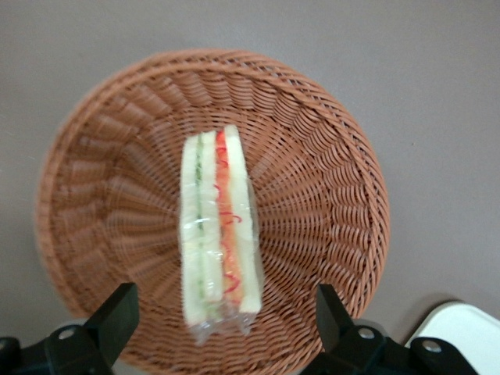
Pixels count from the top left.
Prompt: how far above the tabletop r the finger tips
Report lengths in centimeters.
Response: 14 cm

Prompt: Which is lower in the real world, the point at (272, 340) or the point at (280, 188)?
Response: the point at (280, 188)

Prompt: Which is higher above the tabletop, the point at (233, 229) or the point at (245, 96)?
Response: the point at (233, 229)

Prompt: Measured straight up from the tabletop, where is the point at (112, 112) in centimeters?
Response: 4 cm

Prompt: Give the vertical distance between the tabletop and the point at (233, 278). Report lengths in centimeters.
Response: 12 cm

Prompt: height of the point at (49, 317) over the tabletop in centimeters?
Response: 0 cm

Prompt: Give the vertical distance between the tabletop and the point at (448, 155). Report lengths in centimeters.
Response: 0 cm

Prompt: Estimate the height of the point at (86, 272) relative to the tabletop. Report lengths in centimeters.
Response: 3 cm

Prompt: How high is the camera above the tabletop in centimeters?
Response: 29 cm

